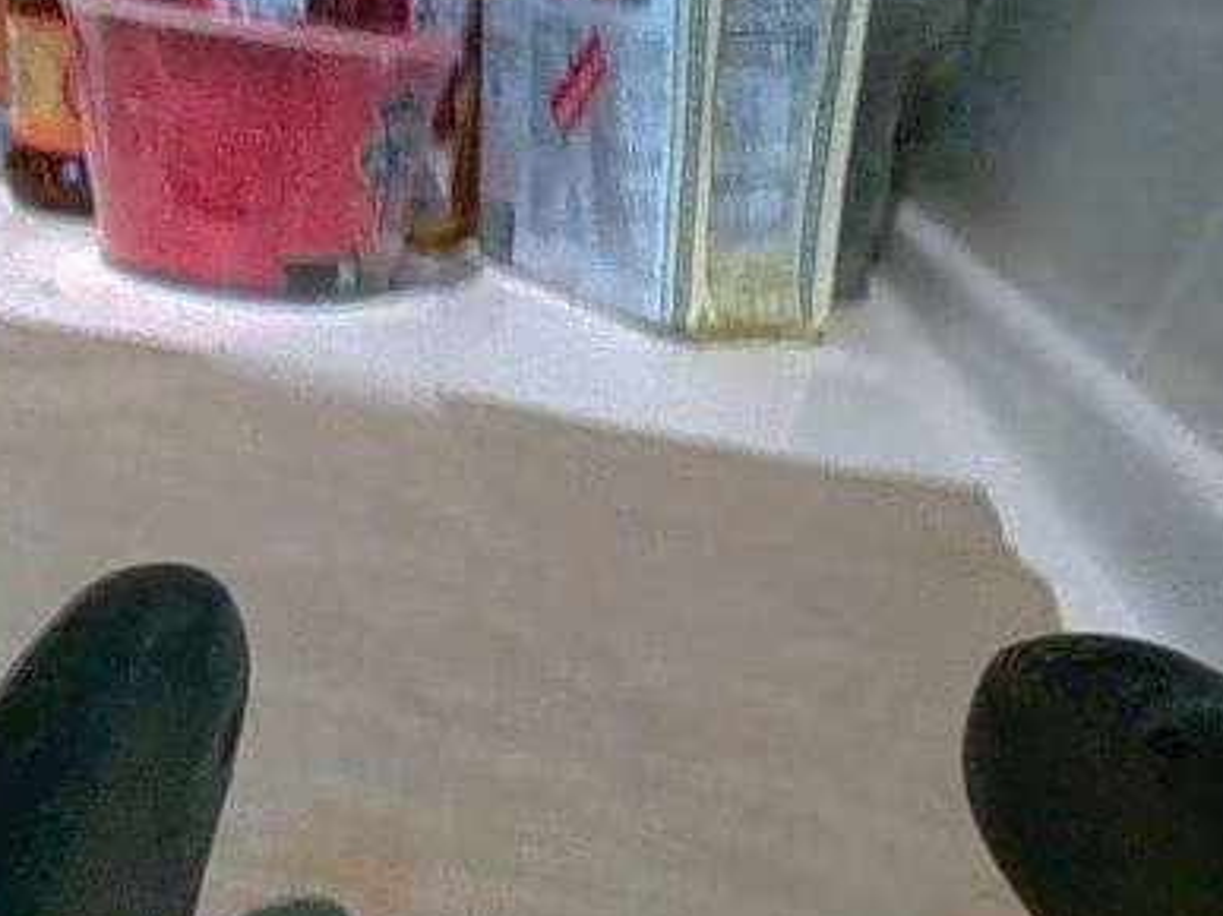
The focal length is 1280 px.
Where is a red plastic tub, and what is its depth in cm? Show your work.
Location: (267, 156)
Edges: (231, 284), (269, 22)
Size in the image = √((269 - 231)² + (284 - 22)²) = 265 px
Physical size ≈ 7.7 cm
Depth = focal length · physical size / size in the image = 1280 · 7.7 / 265 = 37.2 cm
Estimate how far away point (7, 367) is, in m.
0.305
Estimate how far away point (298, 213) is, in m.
0.391
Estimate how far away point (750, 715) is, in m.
0.200
